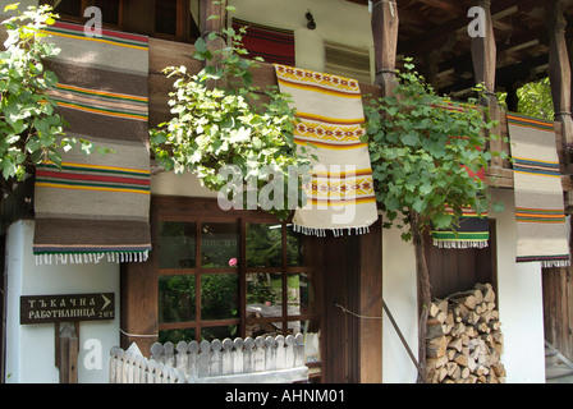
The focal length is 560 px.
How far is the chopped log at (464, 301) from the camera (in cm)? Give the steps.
Edge pixels: (452, 299), (474, 309)
Real span ≈ 25.4 cm
Span in the image = √((474 − 452)² + (309 − 299)²) = 24 px
Distance = focal length × real span / span in the image = 560 × 25.4 / 24 = 592.7 cm
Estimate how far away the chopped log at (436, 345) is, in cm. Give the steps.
Edge pixels: (436, 337), (436, 358)
Real span ≈ 19.4 cm
Span in the image = 358 − 337 = 21 px
Distance = focal length × real span / span in the image = 560 × 19.4 / 21 = 517.3 cm
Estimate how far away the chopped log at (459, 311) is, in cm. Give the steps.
Edge pixels: (453, 311), (469, 311)
Real span ≈ 16.8 cm
Span in the image = 469 − 453 = 16 px
Distance = focal length × real span / span in the image = 560 × 16.8 / 16 = 588.0 cm
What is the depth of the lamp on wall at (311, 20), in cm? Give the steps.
Edge pixels: (309, 11), (312, 30)
Real span ≈ 19.3 cm
Span in the image = √((312 − 309)² + (30 − 11)²) = 19 px
Distance = focal length × real span / span in the image = 560 × 19.3 / 19 = 568.8 cm
